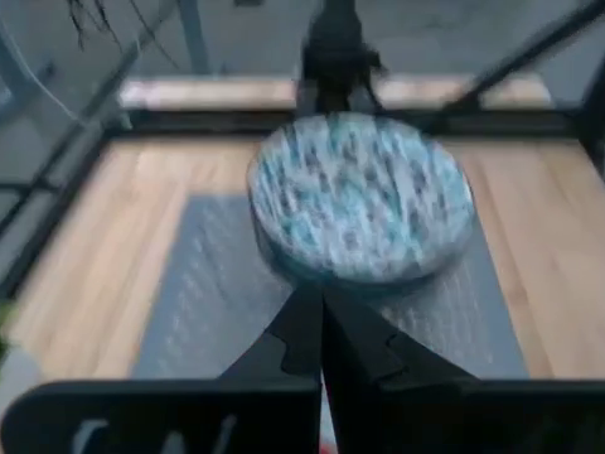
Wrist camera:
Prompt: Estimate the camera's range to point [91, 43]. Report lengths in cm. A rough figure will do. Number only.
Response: 298

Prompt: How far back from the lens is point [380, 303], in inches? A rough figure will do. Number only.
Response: 8

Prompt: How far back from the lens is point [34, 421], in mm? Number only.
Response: 33

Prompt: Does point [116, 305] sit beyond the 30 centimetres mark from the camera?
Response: yes

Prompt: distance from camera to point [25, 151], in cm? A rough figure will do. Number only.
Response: 211

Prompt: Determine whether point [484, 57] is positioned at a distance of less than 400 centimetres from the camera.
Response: yes

